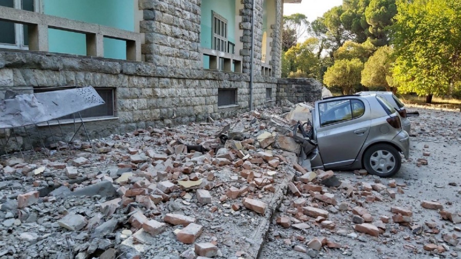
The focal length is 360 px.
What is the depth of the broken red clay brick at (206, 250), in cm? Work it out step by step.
Edge pixels: (194, 247), (217, 250)
Physical size ≈ 20.2 cm
Apparent size = √((217 − 194)² + (250 − 247)²) = 23 px
Depth = focal length × physical size ÷ apparent size = 360 × 20.2 ÷ 23 = 316.2 cm
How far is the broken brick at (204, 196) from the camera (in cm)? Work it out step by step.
Edge pixels: (196, 196), (211, 196)
Physical size ≈ 18.3 cm
Apparent size = 211 − 196 = 15 px
Depth = focal length × physical size ÷ apparent size = 360 × 18.3 ÷ 15 = 439.2 cm
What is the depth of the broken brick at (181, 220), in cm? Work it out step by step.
Edge pixels: (163, 218), (195, 221)
Physical size ≈ 32.2 cm
Apparent size = √((195 − 163)² + (221 − 218)²) = 32 px
Depth = focal length × physical size ÷ apparent size = 360 × 32.2 ÷ 32 = 362.3 cm
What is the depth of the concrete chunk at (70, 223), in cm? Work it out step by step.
Edge pixels: (60, 218), (85, 225)
Physical size ≈ 26.0 cm
Apparent size = √((85 − 60)² + (225 − 218)²) = 26 px
Depth = focal length × physical size ÷ apparent size = 360 × 26.0 ÷ 26 = 360.0 cm
